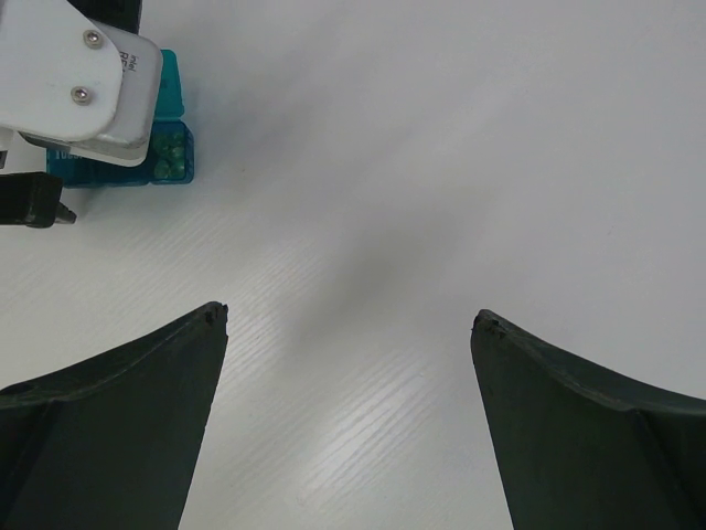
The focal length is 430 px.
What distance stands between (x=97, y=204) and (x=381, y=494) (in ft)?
0.893

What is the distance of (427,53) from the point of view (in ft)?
0.998

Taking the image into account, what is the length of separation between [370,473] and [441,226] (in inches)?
6.83

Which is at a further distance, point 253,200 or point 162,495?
point 253,200

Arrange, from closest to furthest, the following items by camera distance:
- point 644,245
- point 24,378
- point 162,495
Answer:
1. point 162,495
2. point 24,378
3. point 644,245

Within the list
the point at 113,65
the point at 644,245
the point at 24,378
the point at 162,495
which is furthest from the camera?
the point at 644,245

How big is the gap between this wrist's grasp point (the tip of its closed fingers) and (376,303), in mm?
146

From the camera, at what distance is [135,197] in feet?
0.950

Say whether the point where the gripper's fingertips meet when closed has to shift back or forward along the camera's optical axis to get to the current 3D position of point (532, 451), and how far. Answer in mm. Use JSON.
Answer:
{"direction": "back", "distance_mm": 53}

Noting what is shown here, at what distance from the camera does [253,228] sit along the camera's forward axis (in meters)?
0.292

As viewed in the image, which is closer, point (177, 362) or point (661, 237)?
point (177, 362)

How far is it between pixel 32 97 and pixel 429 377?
0.255 meters

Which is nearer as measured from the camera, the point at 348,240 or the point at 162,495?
the point at 162,495

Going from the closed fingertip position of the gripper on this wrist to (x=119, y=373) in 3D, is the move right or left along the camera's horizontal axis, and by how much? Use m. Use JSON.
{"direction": "left", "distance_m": 0.045}

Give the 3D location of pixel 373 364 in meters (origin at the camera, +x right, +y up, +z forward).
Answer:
(0.013, -0.068, 0.292)

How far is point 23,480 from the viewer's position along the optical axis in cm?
6.3

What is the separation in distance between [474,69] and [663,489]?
0.303 m

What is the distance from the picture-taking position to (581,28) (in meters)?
0.311

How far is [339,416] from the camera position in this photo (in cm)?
28.9

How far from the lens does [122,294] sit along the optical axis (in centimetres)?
28.6

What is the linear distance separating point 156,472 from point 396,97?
27.1 cm

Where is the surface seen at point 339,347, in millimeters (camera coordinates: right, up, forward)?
(-10, -56, 292)

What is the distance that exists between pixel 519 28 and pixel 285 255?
0.234 metres

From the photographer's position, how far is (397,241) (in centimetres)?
29.7

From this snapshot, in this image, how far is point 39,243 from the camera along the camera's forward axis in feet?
0.936

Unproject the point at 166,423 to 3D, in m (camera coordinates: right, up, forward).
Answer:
(-0.046, -0.039, 0.105)

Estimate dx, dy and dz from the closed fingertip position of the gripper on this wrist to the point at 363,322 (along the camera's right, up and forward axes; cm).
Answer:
(0.9, -2.2, 14.4)
